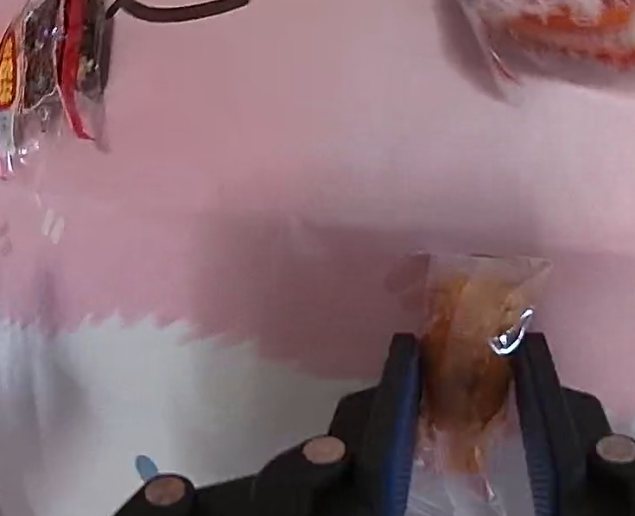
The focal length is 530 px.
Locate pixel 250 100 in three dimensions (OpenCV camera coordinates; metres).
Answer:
(-0.019, -0.041, 0.137)

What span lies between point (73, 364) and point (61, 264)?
35 mm

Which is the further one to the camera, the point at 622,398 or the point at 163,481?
the point at 622,398

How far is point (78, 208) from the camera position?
0.552 feet

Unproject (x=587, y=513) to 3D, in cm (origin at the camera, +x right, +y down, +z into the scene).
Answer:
(3.7, 3.9, 6.4)

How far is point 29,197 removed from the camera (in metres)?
0.181

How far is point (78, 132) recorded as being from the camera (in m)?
0.162

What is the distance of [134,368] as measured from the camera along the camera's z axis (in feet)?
0.528

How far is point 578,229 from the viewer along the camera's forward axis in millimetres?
105

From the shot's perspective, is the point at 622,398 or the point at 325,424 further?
the point at 325,424

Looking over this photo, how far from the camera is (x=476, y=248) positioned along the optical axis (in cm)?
11.4

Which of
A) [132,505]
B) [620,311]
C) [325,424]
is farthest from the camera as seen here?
[325,424]

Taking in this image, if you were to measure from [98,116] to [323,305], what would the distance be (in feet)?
0.330

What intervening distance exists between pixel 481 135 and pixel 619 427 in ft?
0.249

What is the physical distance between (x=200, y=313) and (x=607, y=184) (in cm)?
11.1

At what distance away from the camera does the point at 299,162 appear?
0.432 ft

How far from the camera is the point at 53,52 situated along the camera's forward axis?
0.159 m

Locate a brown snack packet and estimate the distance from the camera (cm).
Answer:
(470,352), 10.2 cm
